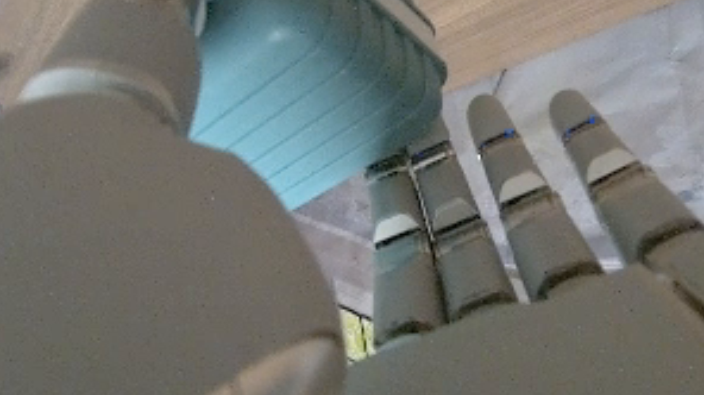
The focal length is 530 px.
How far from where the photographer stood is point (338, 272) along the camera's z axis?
0.803 m

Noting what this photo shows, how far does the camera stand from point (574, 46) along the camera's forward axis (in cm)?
49.5

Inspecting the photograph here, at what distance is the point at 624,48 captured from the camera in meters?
0.457

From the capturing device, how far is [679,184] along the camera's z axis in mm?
419

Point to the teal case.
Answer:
(296,67)
